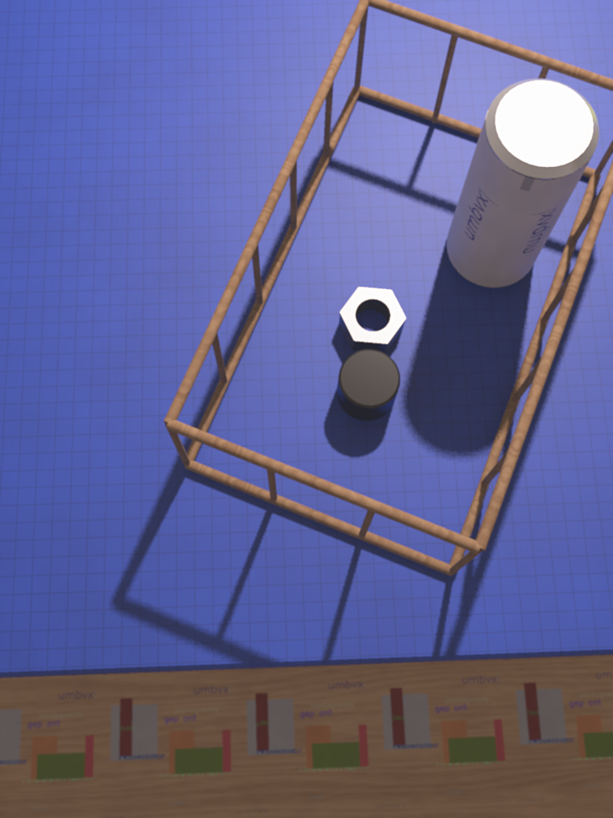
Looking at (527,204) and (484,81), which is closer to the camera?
(527,204)

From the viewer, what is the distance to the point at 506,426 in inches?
21.77

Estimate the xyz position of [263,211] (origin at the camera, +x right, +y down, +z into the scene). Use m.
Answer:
(-0.021, -0.099, 0.498)

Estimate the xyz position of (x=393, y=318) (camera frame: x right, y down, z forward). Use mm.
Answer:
(49, -51, 559)

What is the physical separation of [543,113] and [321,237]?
16.7 centimetres

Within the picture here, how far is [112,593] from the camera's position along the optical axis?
20.93 inches

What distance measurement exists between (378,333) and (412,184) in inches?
4.19

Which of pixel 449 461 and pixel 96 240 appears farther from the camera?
pixel 96 240

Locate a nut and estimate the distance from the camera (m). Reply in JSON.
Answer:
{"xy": [379, 304], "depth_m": 0.569}

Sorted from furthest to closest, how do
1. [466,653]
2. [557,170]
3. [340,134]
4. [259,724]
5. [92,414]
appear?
[259,724] → [340,134] → [92,414] → [466,653] → [557,170]

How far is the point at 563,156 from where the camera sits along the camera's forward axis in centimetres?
45.7

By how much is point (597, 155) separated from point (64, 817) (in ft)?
3.83

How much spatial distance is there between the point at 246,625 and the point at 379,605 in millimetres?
72

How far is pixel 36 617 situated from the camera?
0.53 meters

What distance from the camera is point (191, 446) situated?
1.799 ft

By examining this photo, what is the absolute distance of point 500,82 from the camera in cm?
62.2

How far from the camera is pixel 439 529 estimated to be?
454mm

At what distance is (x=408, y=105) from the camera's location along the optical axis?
610mm
